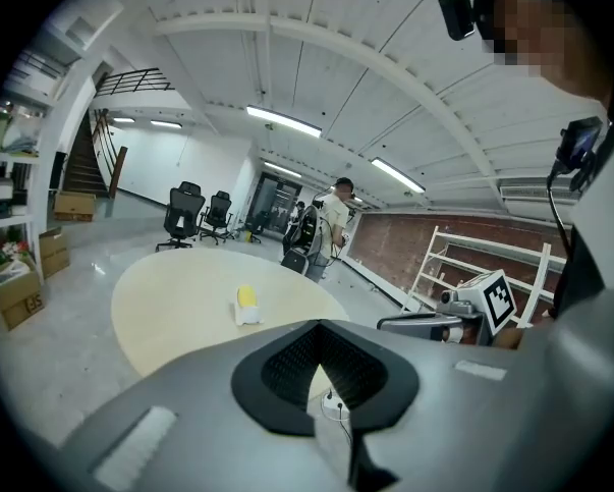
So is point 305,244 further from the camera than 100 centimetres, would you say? yes
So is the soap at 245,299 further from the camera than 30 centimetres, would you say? yes
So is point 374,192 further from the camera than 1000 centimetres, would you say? no
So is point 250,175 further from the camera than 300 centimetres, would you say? yes
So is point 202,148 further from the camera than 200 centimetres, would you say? yes
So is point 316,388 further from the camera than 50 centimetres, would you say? no
